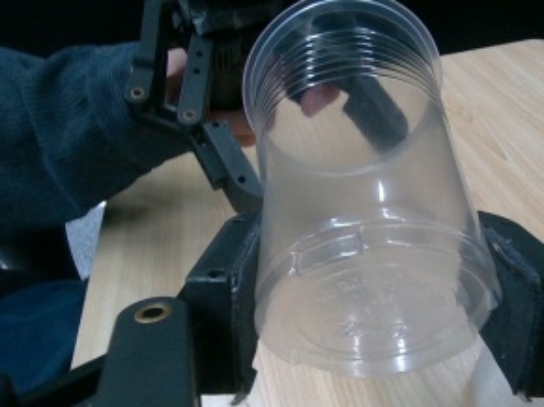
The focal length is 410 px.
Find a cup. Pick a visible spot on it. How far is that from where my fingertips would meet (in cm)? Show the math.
Where the fingertips would meet: at (358, 247), depth ≈ 11.2 cm
Cup: at (378, 288), depth ≈ 7.5 cm
Forward = object depth − fingertip depth = 7.5 − 11.2 = -3.7 cm
Right of the fingertips ≈ 0.1 cm
Down from the fingertips ≈ 0.5 cm
Straight-line distance = √(forward² + right² + down²) = √((-3.7)² + 0.1² + 0.5²) = 3.7 cm
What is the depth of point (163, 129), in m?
0.17
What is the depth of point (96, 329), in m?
0.31
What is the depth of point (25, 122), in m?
0.28
